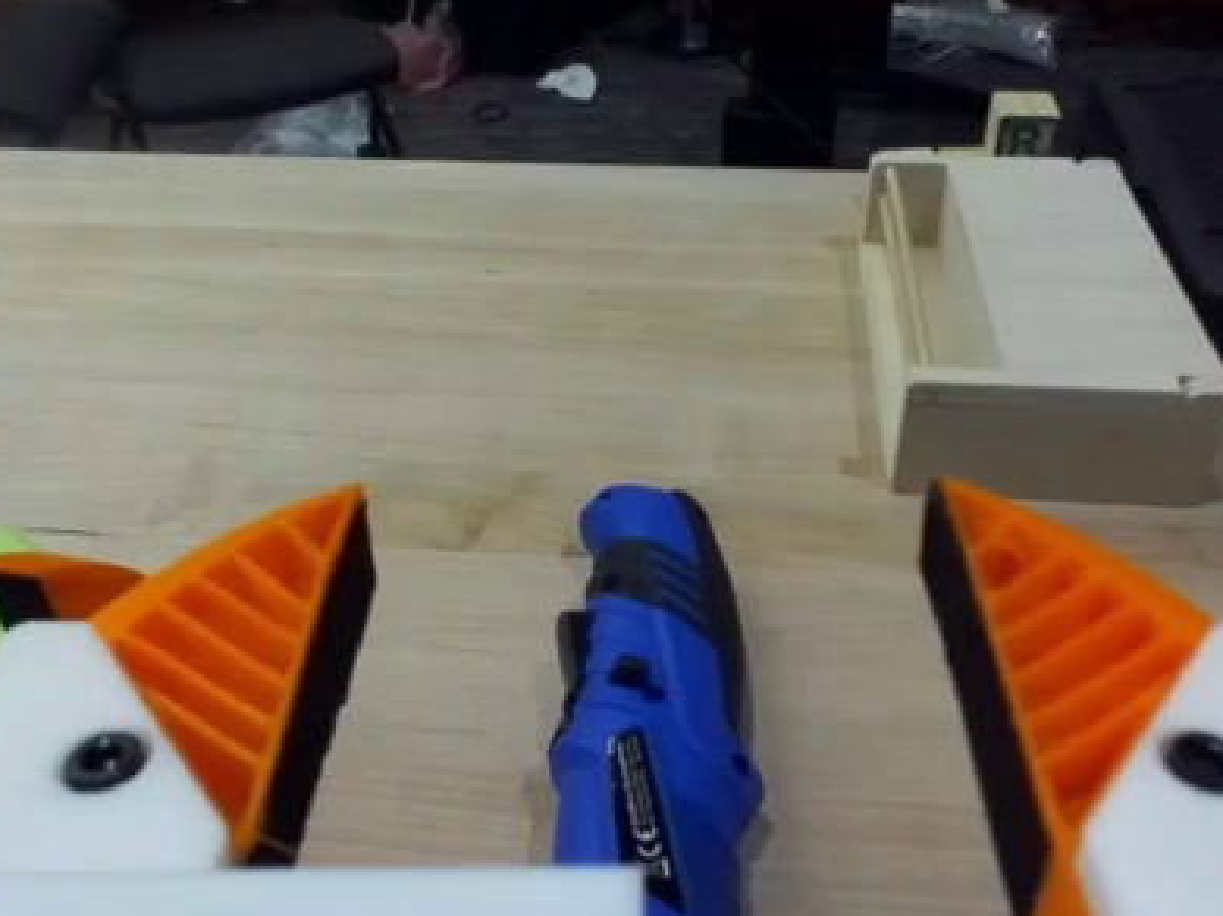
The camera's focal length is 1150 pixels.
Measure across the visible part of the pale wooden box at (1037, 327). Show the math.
Actual size ≈ 13.7 cm
Opposite edges: (866, 318), (1204, 336)
Apparent size = √((1204 − 866)² + (336 − 318)²) = 338 px
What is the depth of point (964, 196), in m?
0.51
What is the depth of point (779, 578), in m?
0.40
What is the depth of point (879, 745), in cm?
34.4
